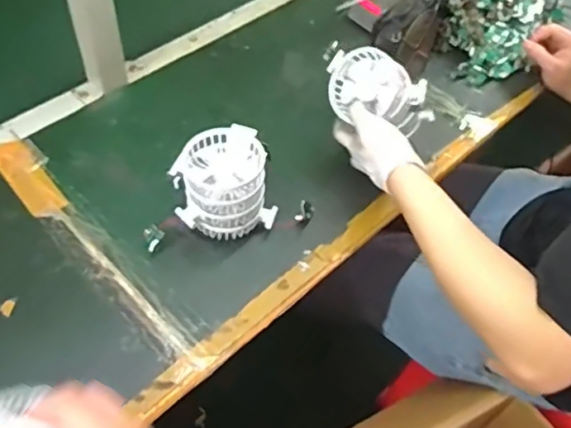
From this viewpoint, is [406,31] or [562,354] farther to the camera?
[406,31]

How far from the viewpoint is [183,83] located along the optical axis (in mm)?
852

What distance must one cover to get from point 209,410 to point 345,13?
81.3 centimetres

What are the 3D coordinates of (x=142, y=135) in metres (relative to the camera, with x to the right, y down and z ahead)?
(-0.189, -0.103, 0.795)

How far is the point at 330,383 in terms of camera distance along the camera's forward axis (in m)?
1.257

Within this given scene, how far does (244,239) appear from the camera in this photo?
0.712 meters

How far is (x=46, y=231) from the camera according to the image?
2.296ft

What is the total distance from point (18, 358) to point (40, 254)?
119 mm

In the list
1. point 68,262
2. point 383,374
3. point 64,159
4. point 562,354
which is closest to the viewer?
point 562,354

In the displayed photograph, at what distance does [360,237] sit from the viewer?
2.395 feet

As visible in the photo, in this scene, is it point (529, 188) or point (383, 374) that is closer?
point (529, 188)

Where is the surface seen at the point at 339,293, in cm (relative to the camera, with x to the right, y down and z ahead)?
(11.2, 16.7, 124.5)

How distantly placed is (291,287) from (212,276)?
3.69 inches

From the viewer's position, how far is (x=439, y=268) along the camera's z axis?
24.50 inches

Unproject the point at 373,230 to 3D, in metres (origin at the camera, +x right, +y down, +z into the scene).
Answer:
(0.109, 0.020, 0.735)

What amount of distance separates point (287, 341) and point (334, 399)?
0.513 feet

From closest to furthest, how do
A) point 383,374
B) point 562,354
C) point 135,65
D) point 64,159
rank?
point 562,354, point 64,159, point 135,65, point 383,374

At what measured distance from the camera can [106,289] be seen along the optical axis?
667mm

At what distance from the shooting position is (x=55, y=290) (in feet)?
2.173

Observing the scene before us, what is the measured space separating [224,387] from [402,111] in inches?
29.88

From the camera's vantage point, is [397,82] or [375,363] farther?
[375,363]

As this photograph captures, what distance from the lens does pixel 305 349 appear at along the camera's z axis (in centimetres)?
125.4

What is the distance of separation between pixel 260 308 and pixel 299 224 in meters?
0.117
